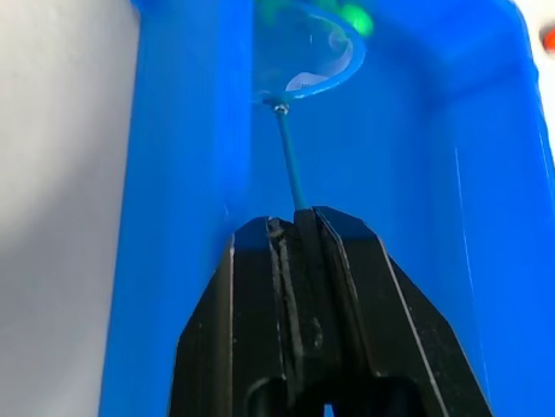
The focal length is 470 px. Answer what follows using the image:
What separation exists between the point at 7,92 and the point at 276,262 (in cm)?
13.3

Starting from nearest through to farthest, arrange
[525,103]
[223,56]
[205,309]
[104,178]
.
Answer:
[205,309], [223,56], [104,178], [525,103]

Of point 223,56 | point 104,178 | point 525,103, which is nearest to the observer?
point 223,56

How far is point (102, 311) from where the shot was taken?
0.515ft

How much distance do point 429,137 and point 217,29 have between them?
0.662ft

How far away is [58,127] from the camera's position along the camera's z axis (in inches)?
6.43

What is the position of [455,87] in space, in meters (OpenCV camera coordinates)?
(0.111, -0.075, 0.294)

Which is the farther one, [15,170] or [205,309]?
[15,170]

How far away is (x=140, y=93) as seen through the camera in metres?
0.174

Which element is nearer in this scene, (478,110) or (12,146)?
(12,146)

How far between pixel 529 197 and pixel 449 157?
52 mm

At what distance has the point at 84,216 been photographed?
0.161m

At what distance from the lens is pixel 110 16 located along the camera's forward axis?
188 millimetres

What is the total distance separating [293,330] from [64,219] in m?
0.120

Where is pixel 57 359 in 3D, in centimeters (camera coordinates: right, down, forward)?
(-6.8, 4.7, 14.4)

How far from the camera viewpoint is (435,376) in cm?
5.8

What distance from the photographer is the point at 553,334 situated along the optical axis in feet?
0.764

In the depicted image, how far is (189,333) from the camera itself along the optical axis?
0.205 ft

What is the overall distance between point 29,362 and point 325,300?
113mm

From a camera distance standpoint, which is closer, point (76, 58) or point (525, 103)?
point (76, 58)

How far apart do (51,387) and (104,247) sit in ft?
0.154

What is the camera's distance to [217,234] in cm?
10.4

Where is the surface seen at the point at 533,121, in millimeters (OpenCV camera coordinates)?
(139, -47, 258)
